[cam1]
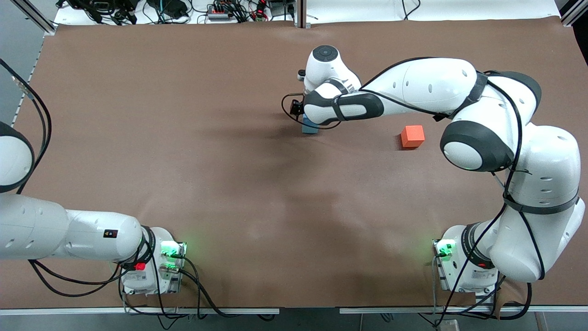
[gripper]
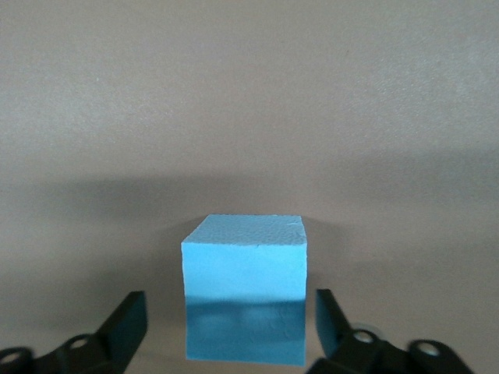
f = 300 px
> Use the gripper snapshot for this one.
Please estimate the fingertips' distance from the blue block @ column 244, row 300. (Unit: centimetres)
3.5 cm
